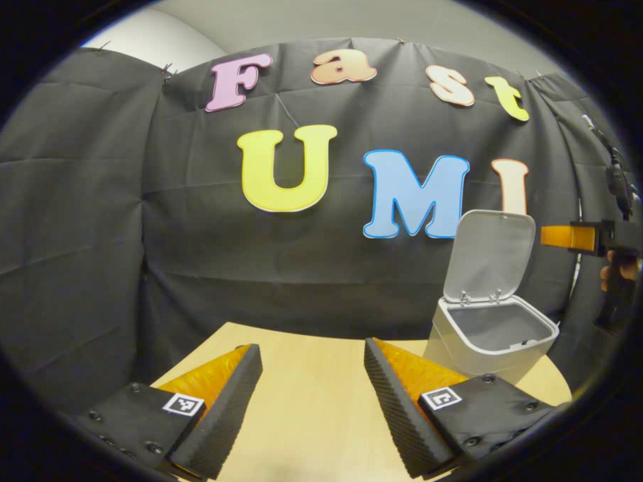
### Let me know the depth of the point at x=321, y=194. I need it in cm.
Along the camera's viewing axis, the point at x=321, y=194 is 74.4 cm out.

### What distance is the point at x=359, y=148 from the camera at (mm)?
The range from the camera to the point at x=359, y=148 is 730 mm.

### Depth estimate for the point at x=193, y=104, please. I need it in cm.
The point at x=193, y=104 is at a depth of 76.3 cm.

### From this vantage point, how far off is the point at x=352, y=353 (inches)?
The depth of the point at x=352, y=353 is 23.8 in.

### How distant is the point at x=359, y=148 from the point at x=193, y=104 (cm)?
The distance of the point at x=193, y=104 from the point at x=359, y=148 is about 82.3 cm.

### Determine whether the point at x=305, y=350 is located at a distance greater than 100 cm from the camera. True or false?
false

